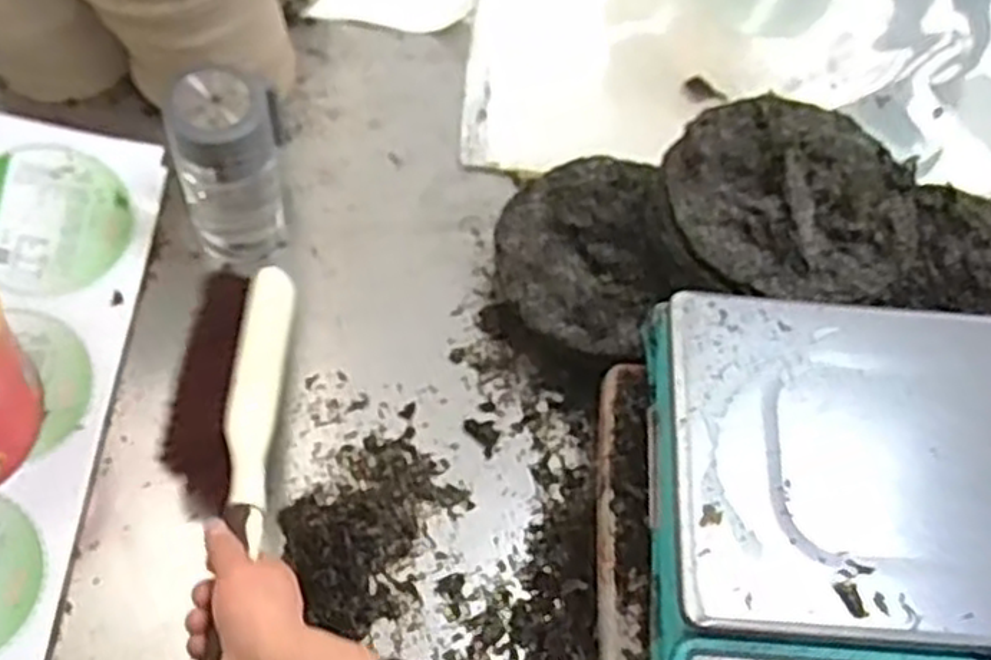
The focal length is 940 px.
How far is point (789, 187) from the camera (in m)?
0.707
